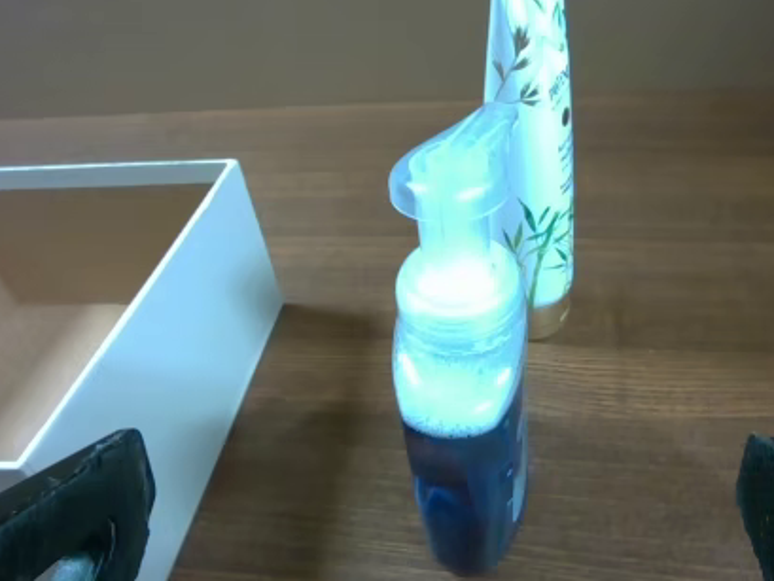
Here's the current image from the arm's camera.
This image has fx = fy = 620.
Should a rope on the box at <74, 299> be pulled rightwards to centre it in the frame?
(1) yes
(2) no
(1)

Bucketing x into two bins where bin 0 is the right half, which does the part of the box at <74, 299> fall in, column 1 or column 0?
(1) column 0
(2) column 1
(2)

